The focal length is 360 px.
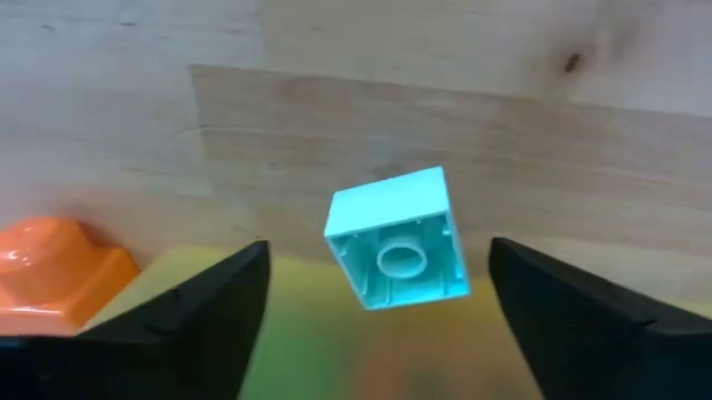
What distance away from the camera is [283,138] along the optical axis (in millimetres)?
102

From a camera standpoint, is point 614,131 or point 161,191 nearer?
point 614,131

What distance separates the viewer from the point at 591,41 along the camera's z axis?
0.262 feet

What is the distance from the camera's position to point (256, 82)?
0.306 feet

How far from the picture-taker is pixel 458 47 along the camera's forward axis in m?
0.08

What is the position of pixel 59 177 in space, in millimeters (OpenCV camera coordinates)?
(-98, -8, 120)

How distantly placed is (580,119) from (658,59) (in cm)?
1.9

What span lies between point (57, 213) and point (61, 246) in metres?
0.02

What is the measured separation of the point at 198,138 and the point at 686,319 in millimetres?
117

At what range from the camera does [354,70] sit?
0.09 m

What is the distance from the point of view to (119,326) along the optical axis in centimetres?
6.0

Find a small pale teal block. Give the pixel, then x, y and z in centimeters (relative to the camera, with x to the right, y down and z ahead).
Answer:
[396, 250], at (1.1, 1.4, 9.9)

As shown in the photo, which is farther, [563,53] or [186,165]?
[186,165]

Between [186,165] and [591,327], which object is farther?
[186,165]

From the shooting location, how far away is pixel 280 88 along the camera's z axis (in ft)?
0.31

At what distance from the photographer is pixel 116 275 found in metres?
0.13

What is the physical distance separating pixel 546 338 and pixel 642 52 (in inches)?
2.66

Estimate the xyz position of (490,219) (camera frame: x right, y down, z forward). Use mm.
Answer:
(42, 6, 112)
